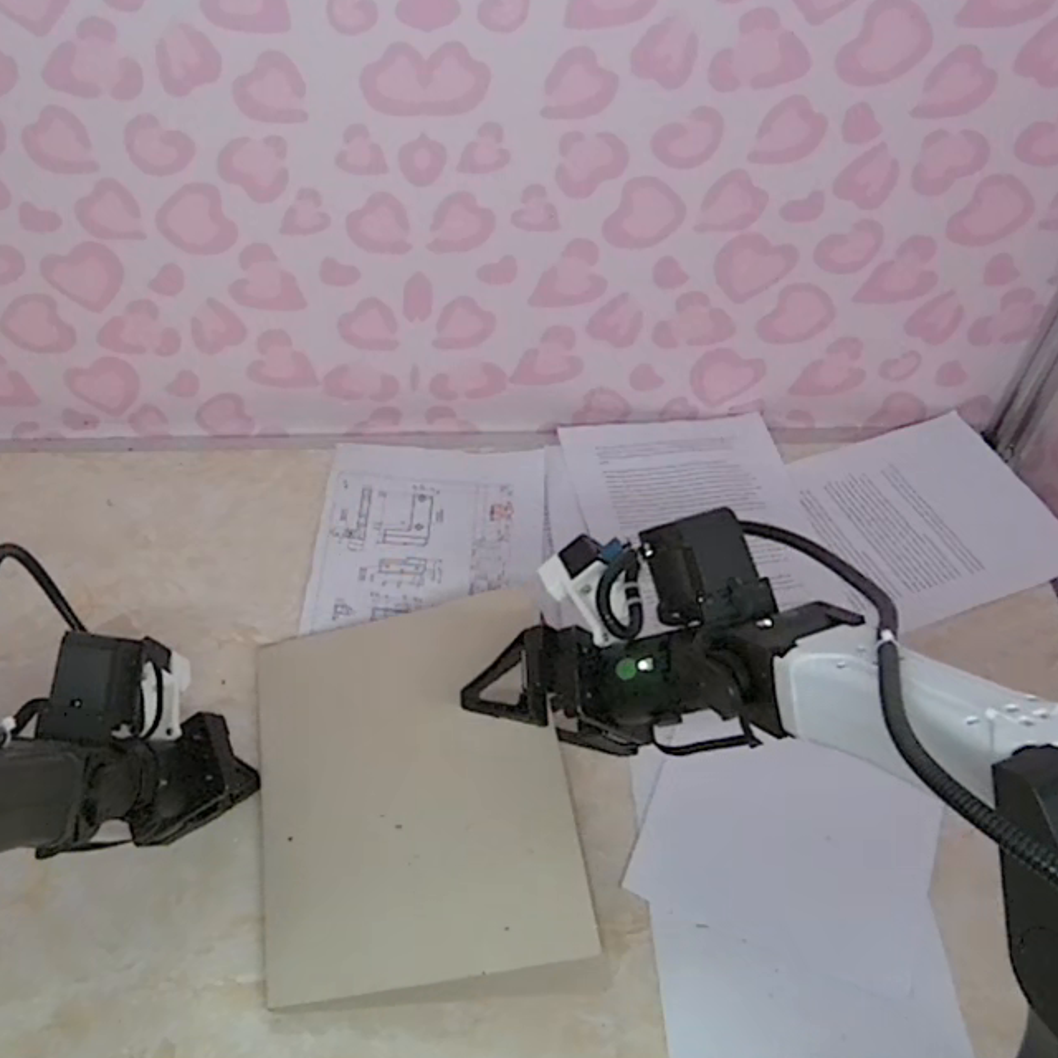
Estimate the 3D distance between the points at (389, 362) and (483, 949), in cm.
55.9
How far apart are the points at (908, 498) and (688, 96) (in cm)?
45.5
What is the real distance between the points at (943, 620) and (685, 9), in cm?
56.6
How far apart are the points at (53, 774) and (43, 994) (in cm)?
27.6
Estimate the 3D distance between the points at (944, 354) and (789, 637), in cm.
63.1
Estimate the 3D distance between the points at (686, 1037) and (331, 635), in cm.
43.0
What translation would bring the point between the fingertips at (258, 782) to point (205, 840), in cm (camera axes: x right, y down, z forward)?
-3.7, 3.5, -4.8
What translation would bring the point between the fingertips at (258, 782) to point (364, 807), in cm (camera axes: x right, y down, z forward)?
8.4, 1.6, -2.0
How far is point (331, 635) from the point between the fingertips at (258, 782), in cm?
16.0
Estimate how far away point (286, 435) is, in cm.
126.7
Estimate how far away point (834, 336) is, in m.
1.18
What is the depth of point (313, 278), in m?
1.12
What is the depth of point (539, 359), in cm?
119.5
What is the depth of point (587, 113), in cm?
100.5
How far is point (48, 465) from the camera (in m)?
1.23
